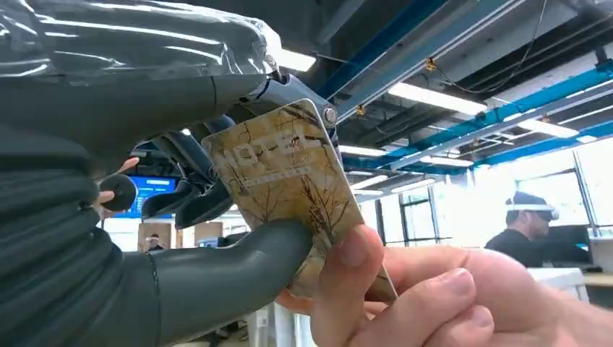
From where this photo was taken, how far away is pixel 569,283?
Depth: 31.6cm.
